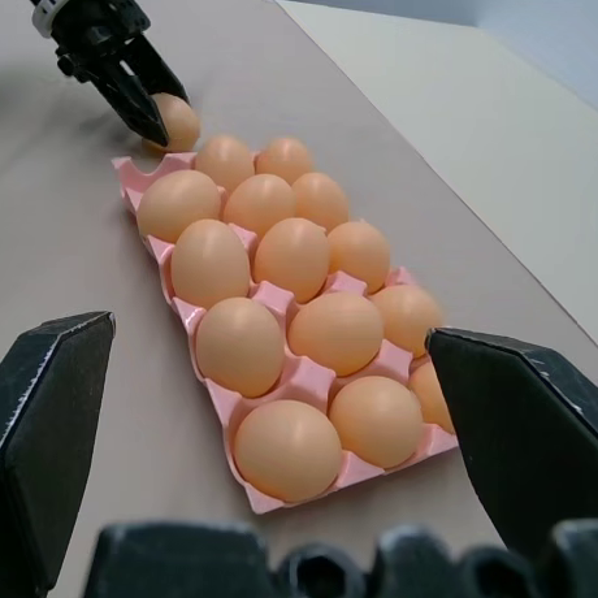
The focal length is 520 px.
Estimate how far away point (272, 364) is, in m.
0.222
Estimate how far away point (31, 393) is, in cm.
6.5
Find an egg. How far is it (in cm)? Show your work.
Location: (286, 446)
Edge pixels: (239, 425), (337, 474)
Size in the image = √((337 − 239)² + (474 − 425)²) = 110 px
True size ≈ 4.2 cm
Distance from the camera = focal length × true size / size in the image = 520 × 4.2 / 110 = 19.9 cm
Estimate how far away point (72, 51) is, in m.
0.346
